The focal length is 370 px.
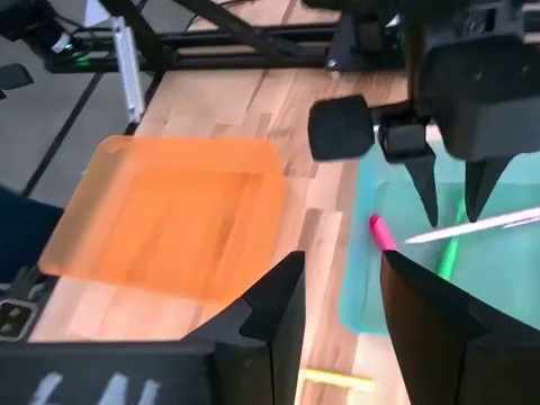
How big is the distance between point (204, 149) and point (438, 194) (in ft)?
0.940

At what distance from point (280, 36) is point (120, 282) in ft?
1.371

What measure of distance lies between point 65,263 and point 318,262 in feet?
1.011

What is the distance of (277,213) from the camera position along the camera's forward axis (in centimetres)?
44.3

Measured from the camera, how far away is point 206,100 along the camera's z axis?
0.579 m

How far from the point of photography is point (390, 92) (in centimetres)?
46.5

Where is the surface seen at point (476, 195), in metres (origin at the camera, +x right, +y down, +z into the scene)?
(0.147, -0.005, 0.243)

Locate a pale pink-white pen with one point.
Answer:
[475,226]

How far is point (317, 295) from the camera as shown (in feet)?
1.251

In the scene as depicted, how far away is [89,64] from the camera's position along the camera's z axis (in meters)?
0.718

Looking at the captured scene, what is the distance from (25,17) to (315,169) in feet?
1.937

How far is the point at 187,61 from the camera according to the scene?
61.9cm

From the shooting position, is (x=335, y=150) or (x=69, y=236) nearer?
(x=335, y=150)

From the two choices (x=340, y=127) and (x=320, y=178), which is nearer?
(x=340, y=127)

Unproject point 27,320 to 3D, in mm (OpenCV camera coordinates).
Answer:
(-297, 145, 484)

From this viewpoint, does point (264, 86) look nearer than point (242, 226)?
No

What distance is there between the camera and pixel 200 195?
19.53 inches

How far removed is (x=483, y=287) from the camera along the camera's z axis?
328 mm
